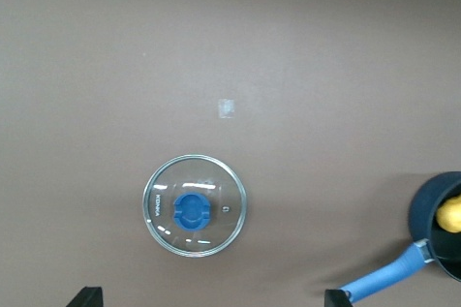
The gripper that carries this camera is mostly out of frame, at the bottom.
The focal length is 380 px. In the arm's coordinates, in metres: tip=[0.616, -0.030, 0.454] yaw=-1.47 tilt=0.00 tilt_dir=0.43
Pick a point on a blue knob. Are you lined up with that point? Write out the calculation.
Blue knob: at (192, 207)
Going straight down, the gripper lands at: (233, 167)
Error right in the image: about -0.064 m
Error up in the image: about -0.055 m
Image right, in the arm's axes = (cos(yaw), sin(yaw)) = (cos(-1.47), sin(-1.47)) = (0.101, -0.995)
Image up, in the arm's axes = (-sin(yaw), cos(yaw)) = (0.995, 0.101)
Move = error right * image right + error up * image up = -0.064 * (0.101, -0.995) + (-0.055) * (0.995, 0.101) = (-0.061, 0.058) m
New position = tip + move = (0.616, -0.030) + (-0.061, 0.058) = (0.555, 0.028) m
Distance to move = sqrt((-0.061)^2 + 0.058^2) = 0.084 m
Lined up (within 0.02 m)? 0.084 >= 0.02, so no
